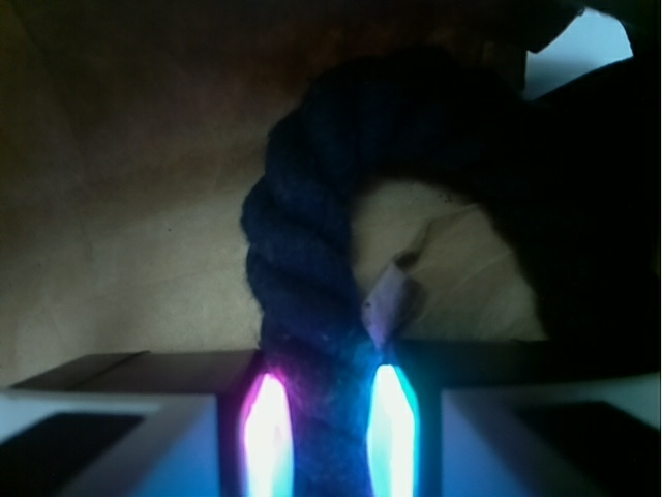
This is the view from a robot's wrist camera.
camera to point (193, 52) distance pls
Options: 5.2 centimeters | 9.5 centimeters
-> 5.2 centimeters
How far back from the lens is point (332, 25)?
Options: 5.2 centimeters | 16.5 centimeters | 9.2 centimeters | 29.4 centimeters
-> 5.2 centimeters
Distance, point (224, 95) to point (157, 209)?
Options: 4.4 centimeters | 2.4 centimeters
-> 2.4 centimeters
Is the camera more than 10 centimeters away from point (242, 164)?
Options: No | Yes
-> No
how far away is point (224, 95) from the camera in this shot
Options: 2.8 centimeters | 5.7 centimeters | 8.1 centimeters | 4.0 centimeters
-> 5.7 centimeters
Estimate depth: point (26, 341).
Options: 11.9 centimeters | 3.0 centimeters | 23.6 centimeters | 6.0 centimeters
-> 6.0 centimeters
